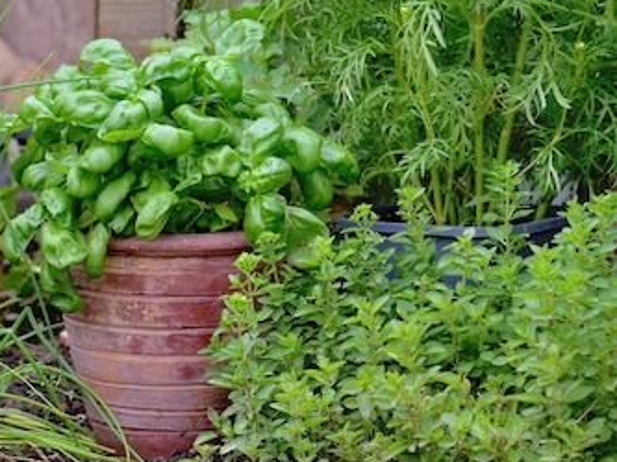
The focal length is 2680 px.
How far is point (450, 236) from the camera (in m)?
3.726
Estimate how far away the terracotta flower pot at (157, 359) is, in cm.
361.9
